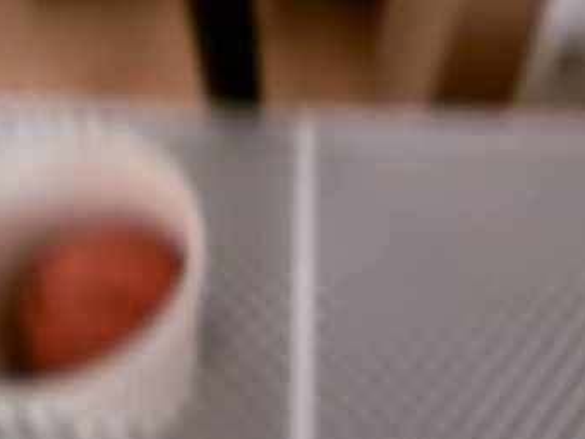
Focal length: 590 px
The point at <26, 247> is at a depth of 9.2 inches.
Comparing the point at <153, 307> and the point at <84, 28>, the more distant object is the point at <84, 28>.
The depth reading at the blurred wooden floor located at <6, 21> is 41.1 inches.
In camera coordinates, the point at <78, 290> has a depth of 8.6 inches.
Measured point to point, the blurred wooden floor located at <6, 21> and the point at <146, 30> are 9.1 inches apart.
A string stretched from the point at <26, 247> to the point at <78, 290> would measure 1.3 inches.
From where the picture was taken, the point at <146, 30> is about 40.9 inches away.
